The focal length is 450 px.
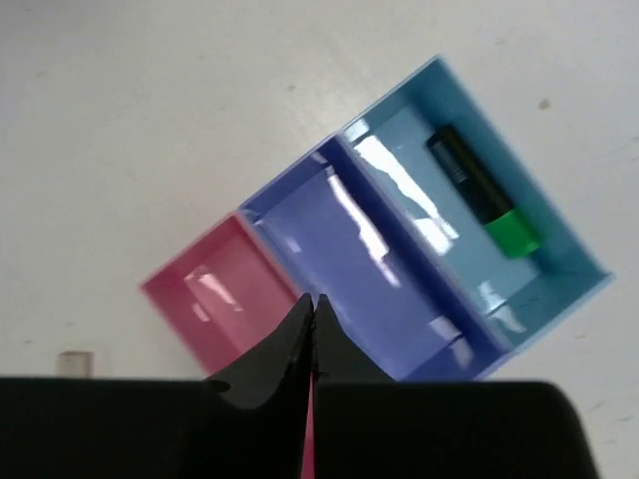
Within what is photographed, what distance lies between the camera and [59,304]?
0.341 metres

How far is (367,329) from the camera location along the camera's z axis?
0.328 metres

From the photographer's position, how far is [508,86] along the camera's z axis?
330mm

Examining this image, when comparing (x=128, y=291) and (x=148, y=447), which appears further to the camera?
(x=128, y=291)

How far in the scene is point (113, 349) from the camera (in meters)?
0.338

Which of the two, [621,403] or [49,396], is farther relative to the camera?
[621,403]

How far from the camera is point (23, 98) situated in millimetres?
344

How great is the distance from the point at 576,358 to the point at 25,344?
414 millimetres

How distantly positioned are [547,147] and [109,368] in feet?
1.201

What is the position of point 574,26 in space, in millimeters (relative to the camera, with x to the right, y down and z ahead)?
(188, -157, 329)

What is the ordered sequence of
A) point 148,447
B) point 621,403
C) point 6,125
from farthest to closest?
point 6,125 → point 621,403 → point 148,447

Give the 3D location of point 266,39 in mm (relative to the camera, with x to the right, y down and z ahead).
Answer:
(-39, -148, 338)

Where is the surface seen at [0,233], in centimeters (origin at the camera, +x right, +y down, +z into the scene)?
(-24.0, -0.4, 34.3)

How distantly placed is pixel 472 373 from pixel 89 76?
0.341 metres

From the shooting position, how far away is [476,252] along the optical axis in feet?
1.068

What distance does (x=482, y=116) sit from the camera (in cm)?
26.1

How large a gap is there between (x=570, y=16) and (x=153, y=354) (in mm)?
399

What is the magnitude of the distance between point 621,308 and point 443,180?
164 millimetres

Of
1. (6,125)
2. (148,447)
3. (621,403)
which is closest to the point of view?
(148,447)

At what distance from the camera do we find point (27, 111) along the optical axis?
1.129 ft

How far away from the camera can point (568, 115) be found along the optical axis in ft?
1.076

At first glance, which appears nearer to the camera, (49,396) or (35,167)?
(49,396)

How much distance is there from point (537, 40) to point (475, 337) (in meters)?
0.222
